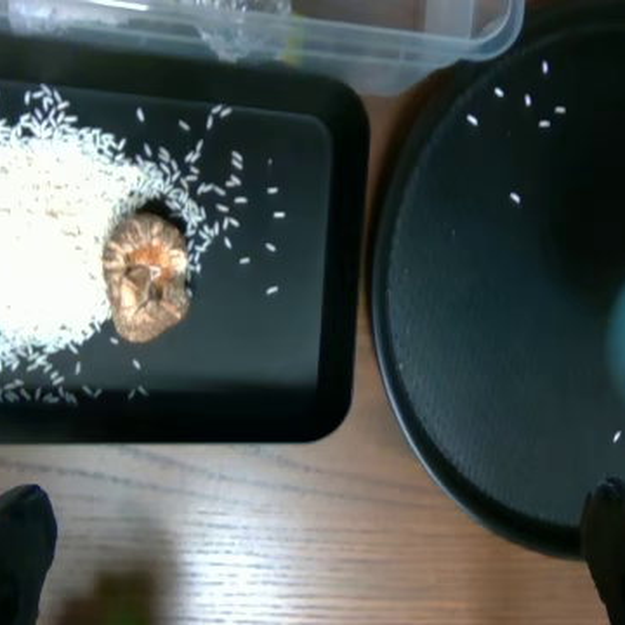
camera depth of the shallow black rectangular tray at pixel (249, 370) - 32.2 cm
lateral gap from the jaws to the shallow black rectangular tray - left by 4.0 cm
